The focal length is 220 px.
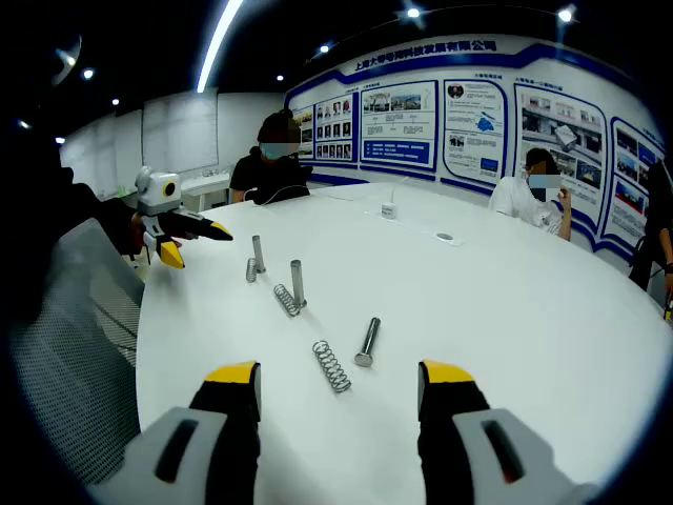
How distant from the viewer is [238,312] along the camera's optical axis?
241 mm

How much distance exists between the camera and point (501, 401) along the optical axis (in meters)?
0.127

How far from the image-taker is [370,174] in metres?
2.804

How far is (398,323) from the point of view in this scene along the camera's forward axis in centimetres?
23.2

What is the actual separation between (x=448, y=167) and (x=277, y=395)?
236.4 cm

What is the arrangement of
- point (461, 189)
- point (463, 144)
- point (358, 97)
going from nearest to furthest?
point (463, 144) < point (461, 189) < point (358, 97)

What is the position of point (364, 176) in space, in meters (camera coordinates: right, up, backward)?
(0.330, 1.165, -2.905)

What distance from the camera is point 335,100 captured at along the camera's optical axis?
2.769 metres

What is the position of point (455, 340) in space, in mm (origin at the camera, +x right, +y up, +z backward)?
(123, -85, -203)

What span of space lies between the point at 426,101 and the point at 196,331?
259.0 centimetres

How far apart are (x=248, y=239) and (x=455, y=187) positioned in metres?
2.147

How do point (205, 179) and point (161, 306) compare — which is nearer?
point (161, 306)

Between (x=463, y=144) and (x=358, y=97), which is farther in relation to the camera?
(x=358, y=97)

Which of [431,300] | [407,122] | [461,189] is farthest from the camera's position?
[407,122]

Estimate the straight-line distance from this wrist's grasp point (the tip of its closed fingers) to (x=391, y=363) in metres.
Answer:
0.079

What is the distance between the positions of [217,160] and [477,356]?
184.40 inches

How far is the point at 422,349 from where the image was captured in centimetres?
19.6

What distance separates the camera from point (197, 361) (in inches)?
6.68

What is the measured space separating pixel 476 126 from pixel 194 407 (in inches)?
92.18

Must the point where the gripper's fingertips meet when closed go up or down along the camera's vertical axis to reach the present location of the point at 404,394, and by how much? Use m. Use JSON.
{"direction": "down", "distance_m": 0.048}

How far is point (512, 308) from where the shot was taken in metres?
0.239

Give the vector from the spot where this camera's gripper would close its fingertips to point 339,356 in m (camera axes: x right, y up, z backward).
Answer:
(-0.005, -0.027, -0.068)

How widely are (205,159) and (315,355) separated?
14.950ft

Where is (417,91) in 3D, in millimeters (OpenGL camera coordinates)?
(845, 1848, -1788)

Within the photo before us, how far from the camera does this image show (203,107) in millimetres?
2876

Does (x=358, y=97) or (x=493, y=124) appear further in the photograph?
(x=358, y=97)

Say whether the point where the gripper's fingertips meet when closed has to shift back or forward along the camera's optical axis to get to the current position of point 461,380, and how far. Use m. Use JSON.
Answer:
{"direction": "back", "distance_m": 0.050}
